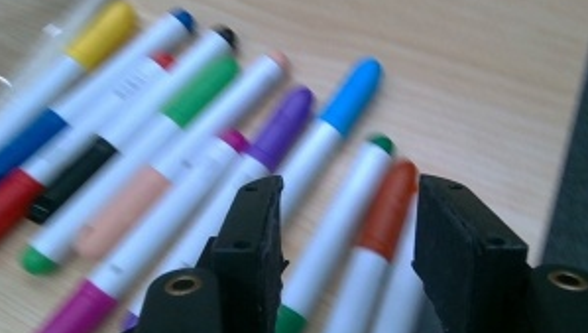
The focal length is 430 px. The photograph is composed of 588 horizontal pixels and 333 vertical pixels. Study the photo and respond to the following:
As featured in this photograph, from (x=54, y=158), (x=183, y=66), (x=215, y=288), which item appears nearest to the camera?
(x=215, y=288)

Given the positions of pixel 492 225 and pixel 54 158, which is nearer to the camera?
pixel 492 225

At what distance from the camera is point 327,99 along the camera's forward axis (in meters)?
0.23

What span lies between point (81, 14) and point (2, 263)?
149 millimetres

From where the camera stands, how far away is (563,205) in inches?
32.97

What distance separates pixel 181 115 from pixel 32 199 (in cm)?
7.7

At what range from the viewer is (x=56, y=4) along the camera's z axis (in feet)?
0.90

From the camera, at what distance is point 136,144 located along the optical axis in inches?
8.07

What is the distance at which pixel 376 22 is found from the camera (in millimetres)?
247

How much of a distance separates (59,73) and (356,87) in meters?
0.15

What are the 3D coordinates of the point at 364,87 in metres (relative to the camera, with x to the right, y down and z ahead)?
(0.036, -0.039, 0.214)

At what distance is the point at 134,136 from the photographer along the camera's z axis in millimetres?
209

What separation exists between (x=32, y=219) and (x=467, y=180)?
0.20 m

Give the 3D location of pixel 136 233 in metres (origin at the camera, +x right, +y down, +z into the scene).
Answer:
(-0.067, 0.029, 0.184)

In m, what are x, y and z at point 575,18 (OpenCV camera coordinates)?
(0.161, -0.084, 0.238)

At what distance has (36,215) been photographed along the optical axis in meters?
0.19

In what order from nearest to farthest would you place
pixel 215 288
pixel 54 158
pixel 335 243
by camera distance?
pixel 215 288
pixel 335 243
pixel 54 158

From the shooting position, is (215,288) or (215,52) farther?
(215,52)

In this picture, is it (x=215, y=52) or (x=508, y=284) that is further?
(x=215, y=52)

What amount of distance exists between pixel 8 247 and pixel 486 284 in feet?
0.69

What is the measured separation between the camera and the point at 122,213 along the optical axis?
0.617 feet

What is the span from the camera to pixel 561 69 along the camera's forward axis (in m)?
0.22
